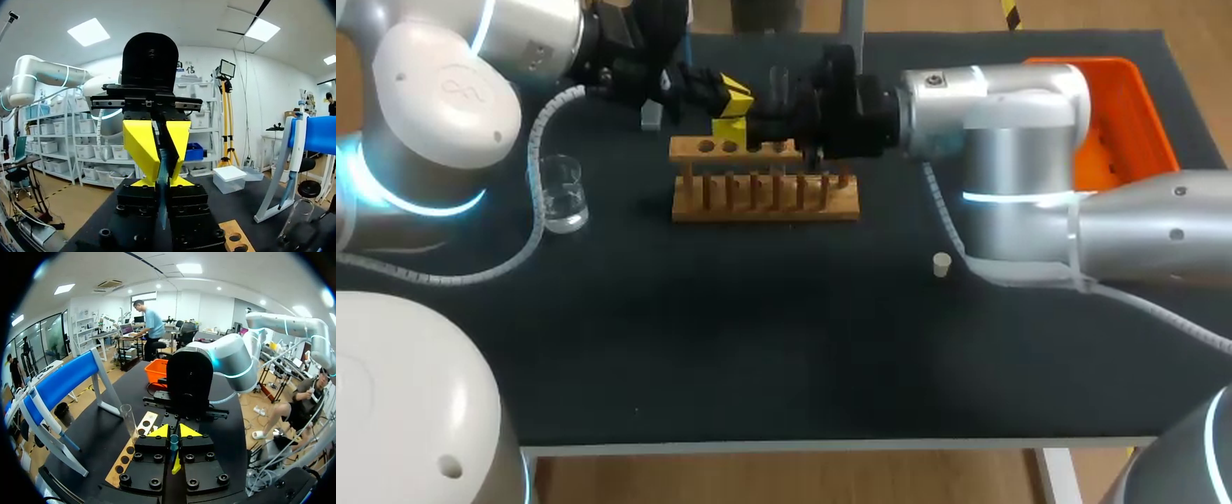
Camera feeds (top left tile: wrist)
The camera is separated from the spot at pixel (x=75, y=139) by 1.80 m.
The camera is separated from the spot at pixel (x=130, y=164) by 2.06 m.
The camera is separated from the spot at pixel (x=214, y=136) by 2.15 m.
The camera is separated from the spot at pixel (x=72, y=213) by 0.98 m.
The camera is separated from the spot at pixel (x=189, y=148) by 2.00 m.
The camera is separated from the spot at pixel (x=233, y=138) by 2.23 m.
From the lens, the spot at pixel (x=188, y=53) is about 2.27 m away.
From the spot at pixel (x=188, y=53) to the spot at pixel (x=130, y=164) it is 2.37 m.
